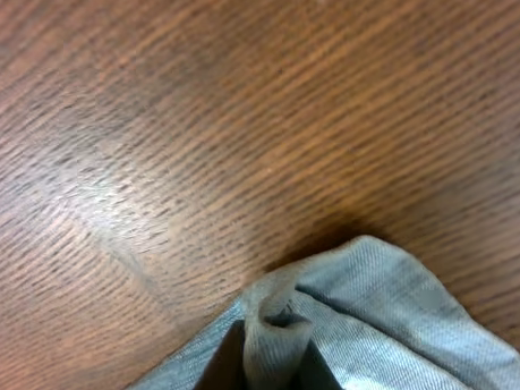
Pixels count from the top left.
(1) Is the gripper currently to the right of the shorts near <368, 306>, so that it must move left? Write 1 for yes and 0 for no.
Solution: 0
(2) Vertically, in the gripper's view, how far is the shorts near <368, 306> from the jaws' center line? Answer in a sentence.
Solution: You need 0.8 cm up.
